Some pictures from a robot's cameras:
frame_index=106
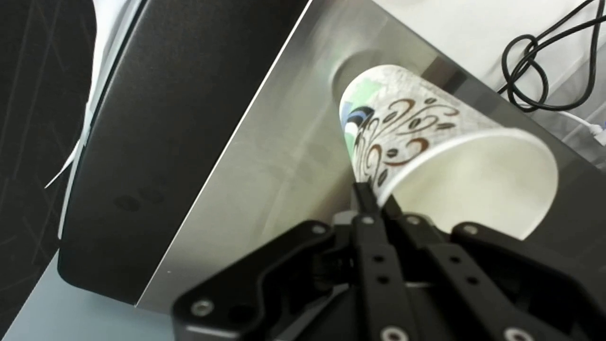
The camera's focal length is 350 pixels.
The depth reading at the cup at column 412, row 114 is 0.162 m.
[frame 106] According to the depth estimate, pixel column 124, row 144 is 0.261 m from the camera.
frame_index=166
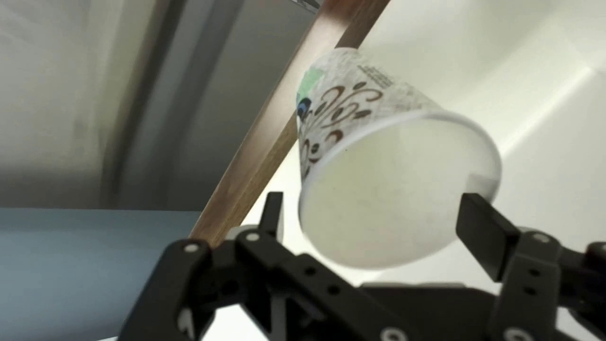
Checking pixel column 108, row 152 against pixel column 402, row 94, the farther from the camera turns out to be pixel column 108, row 152.
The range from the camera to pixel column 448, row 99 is 0.317 m.
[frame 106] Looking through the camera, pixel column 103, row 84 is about 0.241 m away.
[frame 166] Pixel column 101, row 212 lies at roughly 0.512 m from the camera.
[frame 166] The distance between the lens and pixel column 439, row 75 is 0.286 m.
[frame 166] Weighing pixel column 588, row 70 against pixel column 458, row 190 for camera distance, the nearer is pixel column 458, row 190.
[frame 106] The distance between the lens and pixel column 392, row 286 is 0.086 m.
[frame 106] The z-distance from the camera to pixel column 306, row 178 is 0.299 m.
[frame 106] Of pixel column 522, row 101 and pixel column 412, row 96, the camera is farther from pixel column 522, row 101.
